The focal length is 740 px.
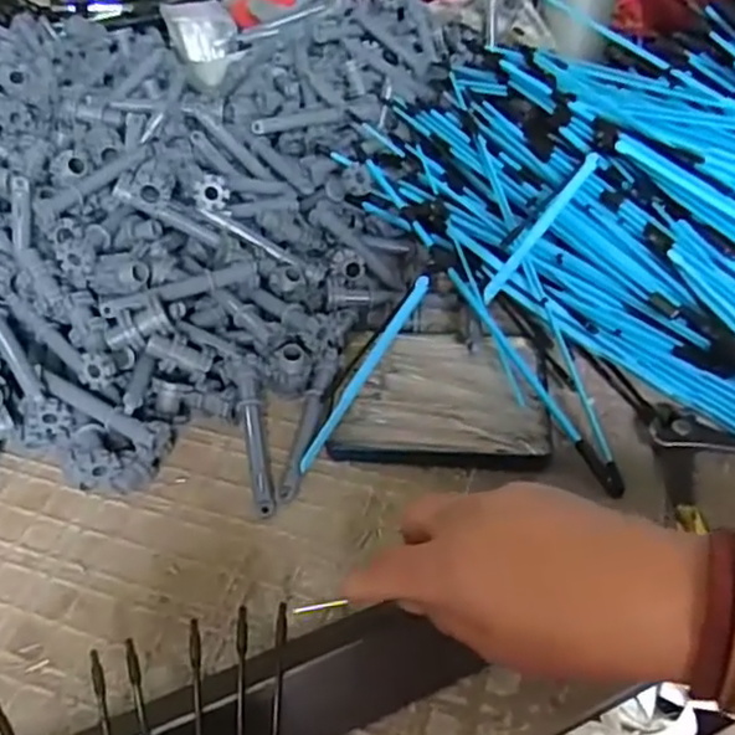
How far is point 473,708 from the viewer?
32.9cm

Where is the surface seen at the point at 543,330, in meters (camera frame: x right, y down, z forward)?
(0.108, -0.023, 0.457)

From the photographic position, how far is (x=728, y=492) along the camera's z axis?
0.393 meters

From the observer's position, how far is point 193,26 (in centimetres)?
68.8

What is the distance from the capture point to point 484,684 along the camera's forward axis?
0.336 metres

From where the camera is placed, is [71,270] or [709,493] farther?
[71,270]

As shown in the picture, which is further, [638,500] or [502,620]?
[638,500]

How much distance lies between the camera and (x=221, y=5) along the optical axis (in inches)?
27.13

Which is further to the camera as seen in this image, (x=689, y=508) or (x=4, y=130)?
(x=4, y=130)

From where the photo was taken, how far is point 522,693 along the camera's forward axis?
0.332 m

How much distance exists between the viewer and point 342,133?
567mm

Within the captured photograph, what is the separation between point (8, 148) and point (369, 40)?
0.305 meters

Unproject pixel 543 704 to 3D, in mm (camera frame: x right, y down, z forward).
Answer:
(78, 150, 330)

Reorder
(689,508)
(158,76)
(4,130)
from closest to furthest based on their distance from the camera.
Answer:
(689,508), (4,130), (158,76)

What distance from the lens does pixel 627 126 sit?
458 millimetres

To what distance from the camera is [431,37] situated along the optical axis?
24.72 inches

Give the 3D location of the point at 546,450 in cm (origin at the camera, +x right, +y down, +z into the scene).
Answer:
(10.0, 4.6, 41.1)

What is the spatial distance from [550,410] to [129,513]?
24.3 cm

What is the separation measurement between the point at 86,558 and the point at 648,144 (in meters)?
0.402

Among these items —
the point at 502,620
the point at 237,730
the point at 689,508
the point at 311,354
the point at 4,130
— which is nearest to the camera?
the point at 502,620

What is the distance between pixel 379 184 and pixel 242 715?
1.095 feet

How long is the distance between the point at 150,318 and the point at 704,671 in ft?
1.083

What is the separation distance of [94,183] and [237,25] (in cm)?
28.0
